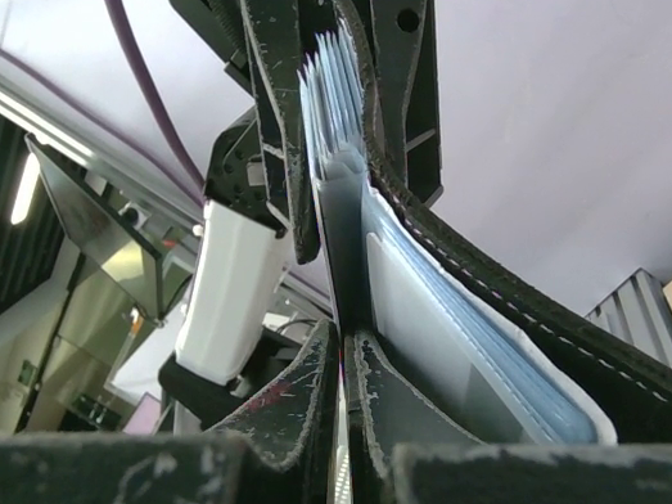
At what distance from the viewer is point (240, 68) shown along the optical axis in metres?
0.295

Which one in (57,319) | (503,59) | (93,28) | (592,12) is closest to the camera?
(592,12)

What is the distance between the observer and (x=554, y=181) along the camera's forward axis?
637 millimetres

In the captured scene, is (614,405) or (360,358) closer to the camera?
(614,405)

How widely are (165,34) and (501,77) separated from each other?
0.394 metres

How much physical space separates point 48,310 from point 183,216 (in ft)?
14.101

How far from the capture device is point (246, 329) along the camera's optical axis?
43.5cm

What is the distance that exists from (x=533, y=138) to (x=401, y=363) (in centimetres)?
56.2

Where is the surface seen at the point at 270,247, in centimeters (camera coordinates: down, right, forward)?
(-0.3, -4.3, 37.3)

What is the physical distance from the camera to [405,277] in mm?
102

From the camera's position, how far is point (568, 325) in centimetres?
7.7

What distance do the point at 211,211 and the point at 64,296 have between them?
480.6cm

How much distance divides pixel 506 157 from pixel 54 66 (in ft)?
1.935

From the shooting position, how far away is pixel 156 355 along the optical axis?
3843 millimetres

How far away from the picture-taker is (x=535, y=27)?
1.849 ft

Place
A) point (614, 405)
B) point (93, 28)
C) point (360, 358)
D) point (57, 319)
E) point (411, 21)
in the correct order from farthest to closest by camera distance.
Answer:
point (57, 319) > point (93, 28) > point (411, 21) > point (360, 358) > point (614, 405)

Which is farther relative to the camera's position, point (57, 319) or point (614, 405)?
point (57, 319)

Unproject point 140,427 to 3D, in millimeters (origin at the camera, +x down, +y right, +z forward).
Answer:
(1134, -1259, 3637)

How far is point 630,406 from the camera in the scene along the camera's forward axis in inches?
2.87

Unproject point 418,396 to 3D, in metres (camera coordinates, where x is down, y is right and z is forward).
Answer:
(0.024, 0.014, 0.091)

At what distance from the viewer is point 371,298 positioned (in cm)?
12.5

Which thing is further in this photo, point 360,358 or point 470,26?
point 470,26

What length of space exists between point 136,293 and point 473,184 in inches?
20.33
